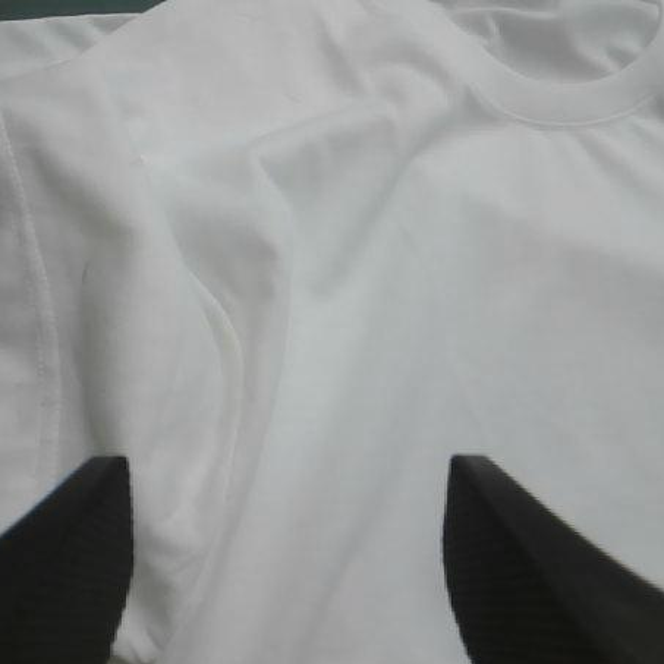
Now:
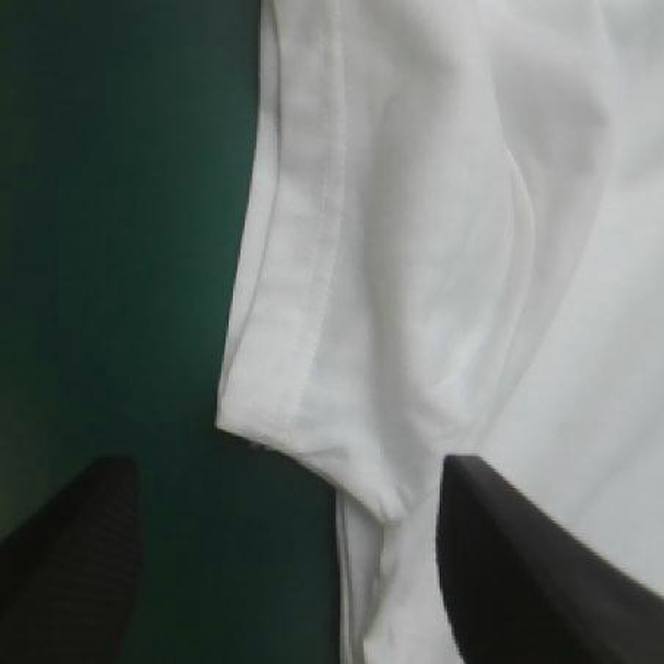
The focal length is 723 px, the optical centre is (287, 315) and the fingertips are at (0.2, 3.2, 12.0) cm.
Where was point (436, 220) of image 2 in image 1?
[140, 368]
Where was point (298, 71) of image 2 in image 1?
out of view
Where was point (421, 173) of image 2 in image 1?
[120, 328]
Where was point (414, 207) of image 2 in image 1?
[119, 359]
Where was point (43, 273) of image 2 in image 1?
out of view
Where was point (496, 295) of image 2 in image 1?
[216, 416]
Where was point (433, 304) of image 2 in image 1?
[152, 444]
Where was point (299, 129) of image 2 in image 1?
[6, 303]
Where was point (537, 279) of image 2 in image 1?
[247, 396]
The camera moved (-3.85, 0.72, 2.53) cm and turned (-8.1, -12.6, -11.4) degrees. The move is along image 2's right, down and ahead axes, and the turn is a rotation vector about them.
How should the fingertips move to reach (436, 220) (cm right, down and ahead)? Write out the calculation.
Match in image 1: (140, 368)
Lens distortion: small
Corrected for the turn = (140, 368) rotated by (8.1, 12.6, 11.4) degrees = (303, 252)
Disparity in x = 303 - 436 = -133 px
Pixels from centre = 303 - 287 = 16 px
Depth = (focal length * move right - pixels from centre * move ahead) / disparity = (723 * (-3.85) - 16 * 2.53) / (-133) = (-2783.55 - 40.48) / (-133) = -2824.03 / (-133) = 21.2 cm
Right of the camera = (x - centre x) * depth / focal length = (436 - 287) * 21.2 / 723 = 4.4 cm
Down from the camera = (y - centre y) * depth / focal length = (220 - 315) * 21.2 / 723 = -2.8 cm
Offset = (right, down, depth) - fingertips = (4.4, -2.8, 21.2) - (0.2, 3.2, 12.0) = (4.2, -6.0, 9.2) cm
Between the fingers? no
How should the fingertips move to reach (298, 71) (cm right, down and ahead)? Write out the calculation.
Match in image 1: out of view, so can't triangulate
Depth ≈ 24.2 cm
Right of the camera = (x - centre x) * depth / focal length = (298 - 287) * 24.2 / 723 = 0.4 cm
Down from the camera = (y - centre y) * depth / focal length = (71 - 315) * 24.2 / 723 = -8.2 cm
Offset = (right, down, depth) - fingertips = (0.4, -8.2, 24.2) - (0.2, 3.2, 12.0) = (0.2, -11.4, 12.2) cm
Between the fingers? no
